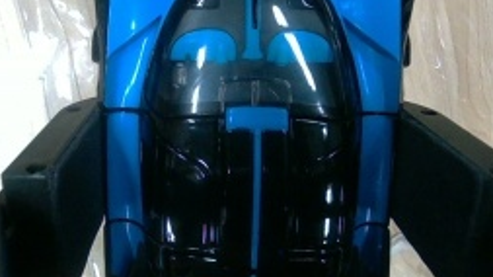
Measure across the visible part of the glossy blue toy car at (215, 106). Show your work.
Actual span ≈ 5.5 cm
Endpoints: (104, 106), (398, 106)
Span in the image = 398 - 104 = 294 px
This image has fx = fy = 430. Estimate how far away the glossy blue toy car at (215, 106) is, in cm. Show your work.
Depth = focal length · actual span / span in the image = 430 · 5.5 / 294 = 8.0 cm
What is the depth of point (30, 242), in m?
0.065
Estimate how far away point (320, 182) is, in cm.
7.6
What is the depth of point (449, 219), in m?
0.069
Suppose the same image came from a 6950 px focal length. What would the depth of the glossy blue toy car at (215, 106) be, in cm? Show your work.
Depth = focal length · actual span / span in the image = 6950 · 5.5 / 294 = 130.0 cm
